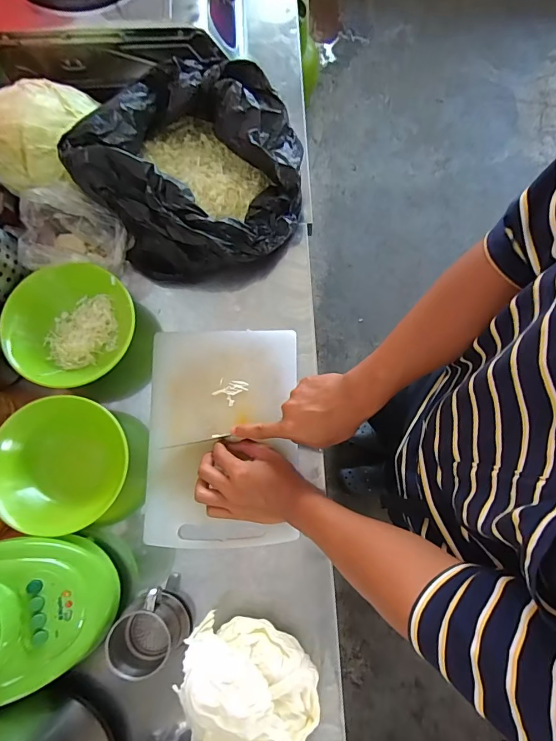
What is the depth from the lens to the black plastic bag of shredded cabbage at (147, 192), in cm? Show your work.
Edge pixels: (137, 80), (262, 262)
Physical size across the line of sight ≈ 31.5 cm
Apparent size = sqrt((262 - 137)^2 + (262 - 80)^2) = 221 px
Focal length ≈ 410 px
Depth = focal length * physical size / apparent size = 410 * 31.5 / 221 = 58.4 cm
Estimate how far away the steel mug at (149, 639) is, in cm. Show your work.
Edge pixels: (112, 669), (187, 600)
Physical size across the line of sight ≈ 13.0 cm
Apparent size = sqrt((187 - 112)^2 + (669 - 600)^2) = 102 px
Depth = focal length * physical size / apparent size = 410 * 13.0 / 102 = 52.3 cm
